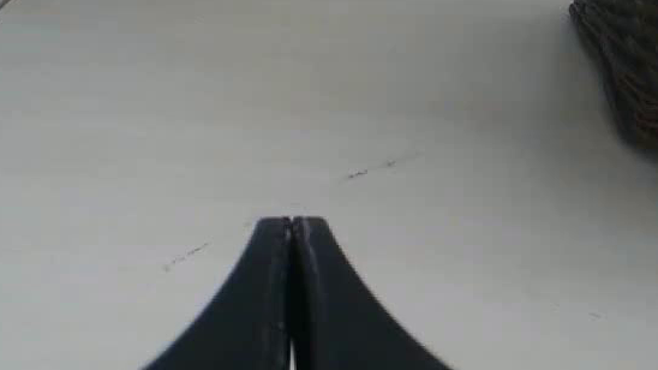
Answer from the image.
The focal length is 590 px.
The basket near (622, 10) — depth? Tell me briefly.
44.8 centimetres or so.
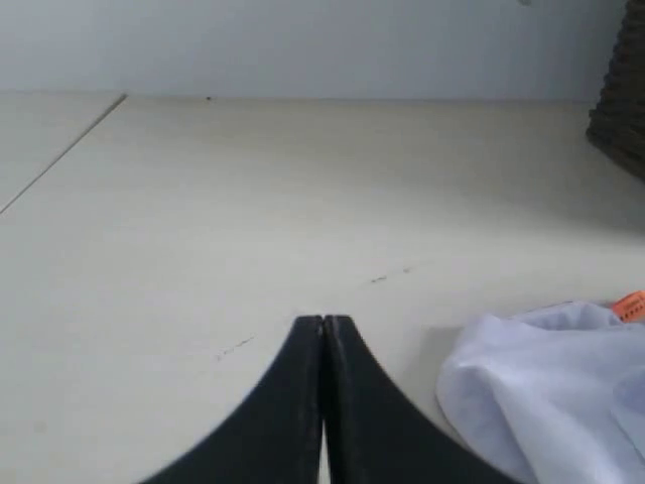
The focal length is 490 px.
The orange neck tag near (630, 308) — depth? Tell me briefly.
33.1 centimetres or so.
